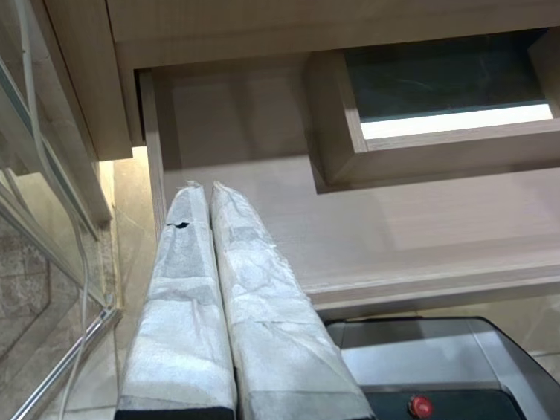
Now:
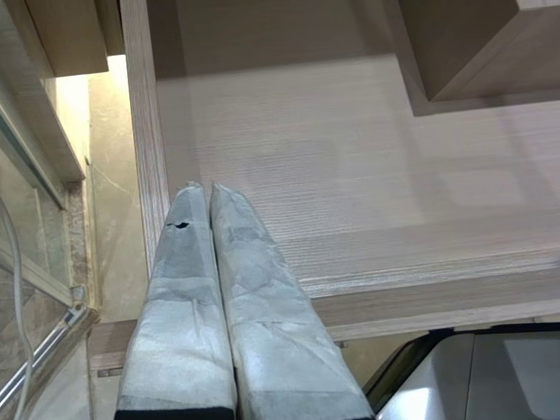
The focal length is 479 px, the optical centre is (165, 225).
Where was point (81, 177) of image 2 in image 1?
[109, 217]
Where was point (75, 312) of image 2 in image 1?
[107, 311]
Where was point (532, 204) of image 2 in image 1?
[383, 247]
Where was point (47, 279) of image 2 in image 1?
[88, 288]
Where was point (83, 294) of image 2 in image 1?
[112, 299]
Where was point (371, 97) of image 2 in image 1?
[293, 181]
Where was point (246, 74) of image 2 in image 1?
[219, 167]
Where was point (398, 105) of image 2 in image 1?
[308, 186]
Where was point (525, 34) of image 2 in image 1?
[367, 158]
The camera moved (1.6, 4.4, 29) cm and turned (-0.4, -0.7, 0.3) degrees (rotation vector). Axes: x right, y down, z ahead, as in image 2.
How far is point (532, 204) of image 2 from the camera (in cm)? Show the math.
Match in image 1: (383, 247)
Lens distortion: small
Corrected for the turn = (383, 247) rotated by (0.4, 0.7, -0.3) degrees = (390, 243)
Disparity in x = 390 − 532 = -142 px
Pixels from centre = 390 − 165 = 225 px
Depth = (focal length × move right − pixels from centre × move ahead) / disparity = (479 × 1.6 − 225 × 29) / (-142) = (766.4 − 6525) / (-142) = -5758.6 / (-142) = 40.6 cm
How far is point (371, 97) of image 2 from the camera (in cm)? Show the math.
Match in image 1: (293, 181)
Lens distortion: small
Corrected for the turn = (293, 181) rotated by (0.4, 0.7, -0.3) degrees = (299, 177)
Disparity in y = 177 − 97 = 80 px
Pixels from centre = 177 − 225 = -48 px
Depth = (focal length × move down − pixels from centre × move ahead) / disparity = (479 × 4.4 − (-48) × 29) / 80 = (2107.6 − (-1392)) / 80 = 3499.6 / 80 = 43.7 cm
